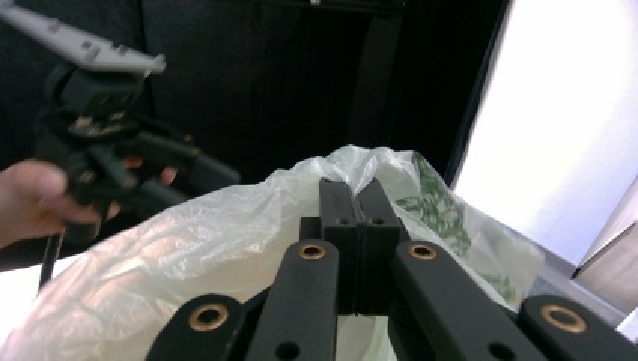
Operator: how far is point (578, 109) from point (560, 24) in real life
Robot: about 35.8cm
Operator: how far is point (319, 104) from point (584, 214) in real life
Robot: about 126.6cm
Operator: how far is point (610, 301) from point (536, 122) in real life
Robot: about 84.7cm
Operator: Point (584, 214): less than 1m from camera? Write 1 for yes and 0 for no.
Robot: 0
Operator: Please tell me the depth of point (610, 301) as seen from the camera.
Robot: about 142.3cm
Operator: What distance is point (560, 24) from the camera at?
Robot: about 134.6cm
